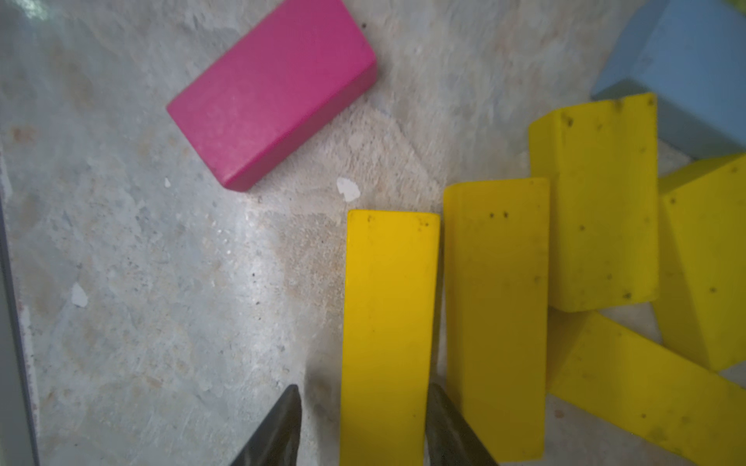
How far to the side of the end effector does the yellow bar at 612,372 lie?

For the yellow bar at 612,372: 8.5 centimetres right.

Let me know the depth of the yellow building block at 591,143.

Close to 8.1 centimetres.

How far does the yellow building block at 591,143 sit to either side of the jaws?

That's 7.0 centimetres right.

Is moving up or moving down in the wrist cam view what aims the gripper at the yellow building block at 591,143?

Up in the wrist-cam view.

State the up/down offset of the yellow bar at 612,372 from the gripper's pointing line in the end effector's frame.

Go 1.2 centimetres up.

